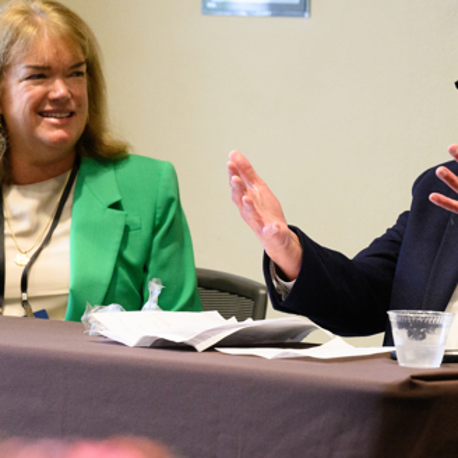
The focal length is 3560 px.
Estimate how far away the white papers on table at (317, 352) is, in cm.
484.1
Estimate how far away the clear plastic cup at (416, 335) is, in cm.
479.6
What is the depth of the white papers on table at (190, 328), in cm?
489.0
